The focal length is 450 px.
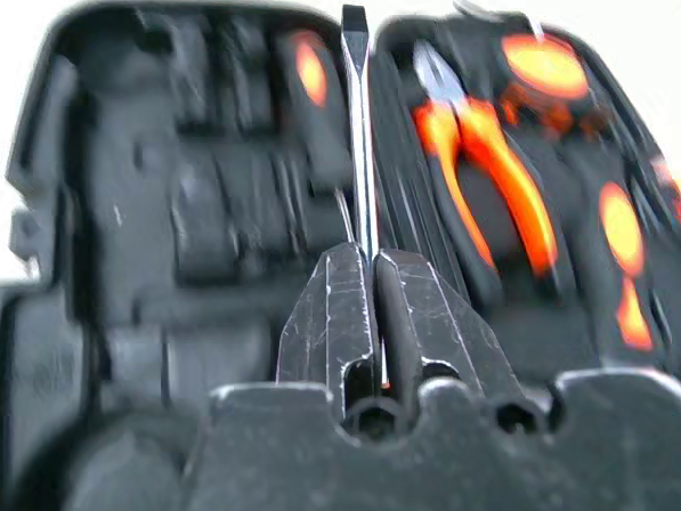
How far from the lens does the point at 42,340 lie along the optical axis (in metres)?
0.14

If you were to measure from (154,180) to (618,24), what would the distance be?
372 mm

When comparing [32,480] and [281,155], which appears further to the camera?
[281,155]

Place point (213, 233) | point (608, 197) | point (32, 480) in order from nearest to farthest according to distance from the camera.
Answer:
point (32, 480) → point (213, 233) → point (608, 197)

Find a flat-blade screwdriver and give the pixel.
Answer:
[357,128]

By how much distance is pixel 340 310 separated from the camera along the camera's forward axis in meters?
0.07

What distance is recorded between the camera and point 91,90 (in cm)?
19.2

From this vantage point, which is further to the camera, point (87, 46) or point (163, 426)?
point (87, 46)

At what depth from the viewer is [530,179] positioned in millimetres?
199

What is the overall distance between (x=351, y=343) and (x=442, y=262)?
0.12 meters

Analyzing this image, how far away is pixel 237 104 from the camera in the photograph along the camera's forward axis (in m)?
0.20

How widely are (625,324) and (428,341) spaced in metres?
0.16

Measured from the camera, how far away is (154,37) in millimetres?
207

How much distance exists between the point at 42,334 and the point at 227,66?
13.9cm

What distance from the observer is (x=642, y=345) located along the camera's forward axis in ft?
0.58

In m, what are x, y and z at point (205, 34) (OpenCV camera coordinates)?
(-0.063, -0.104, 0.208)

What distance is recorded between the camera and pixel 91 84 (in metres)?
0.19

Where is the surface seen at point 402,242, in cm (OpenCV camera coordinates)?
(2.4, -0.5, 17.4)
